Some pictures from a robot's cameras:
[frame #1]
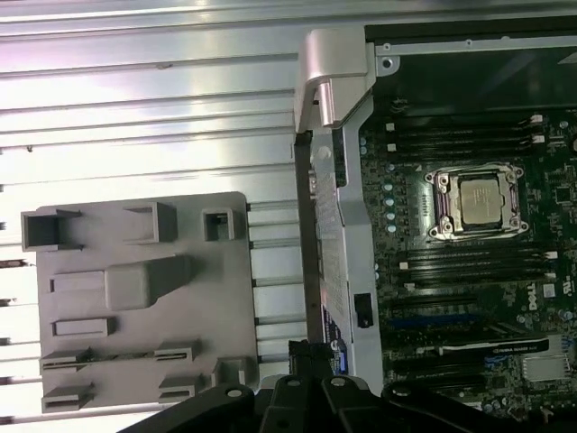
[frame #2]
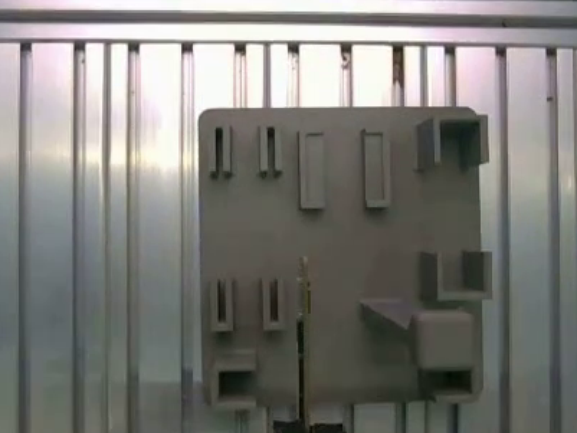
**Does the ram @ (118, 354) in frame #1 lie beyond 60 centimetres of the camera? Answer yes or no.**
no

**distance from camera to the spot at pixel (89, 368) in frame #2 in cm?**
41

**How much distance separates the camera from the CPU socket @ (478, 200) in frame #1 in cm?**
35

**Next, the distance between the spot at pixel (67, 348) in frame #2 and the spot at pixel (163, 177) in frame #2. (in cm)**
14

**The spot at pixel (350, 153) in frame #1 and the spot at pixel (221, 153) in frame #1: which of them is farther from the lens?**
spot at pixel (221, 153) in frame #1

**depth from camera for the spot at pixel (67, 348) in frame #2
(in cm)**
41

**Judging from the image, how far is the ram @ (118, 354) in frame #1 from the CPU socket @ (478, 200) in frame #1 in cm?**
39

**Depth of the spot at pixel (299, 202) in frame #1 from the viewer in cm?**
36

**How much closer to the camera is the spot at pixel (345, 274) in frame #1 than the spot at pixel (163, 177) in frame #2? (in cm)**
21

